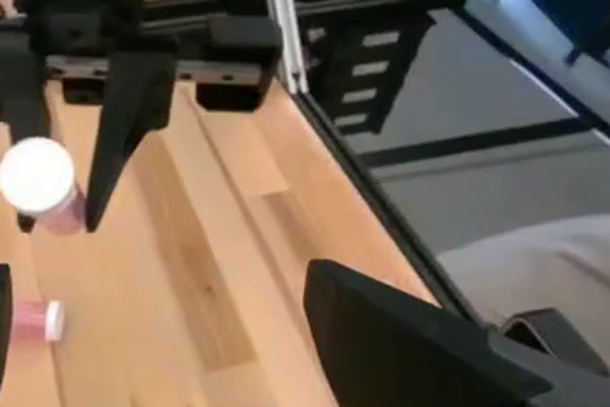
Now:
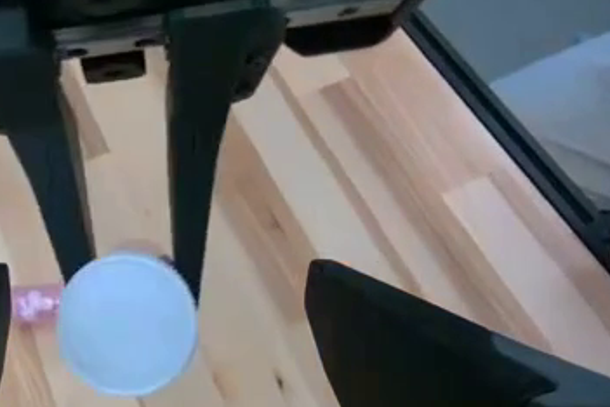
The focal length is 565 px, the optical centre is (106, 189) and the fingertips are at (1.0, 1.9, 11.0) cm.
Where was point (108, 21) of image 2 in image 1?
[79, 56]
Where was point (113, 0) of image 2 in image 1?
[81, 38]
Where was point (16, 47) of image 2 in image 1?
[21, 48]
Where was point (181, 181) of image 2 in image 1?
[102, 160]
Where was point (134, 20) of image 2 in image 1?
[96, 59]
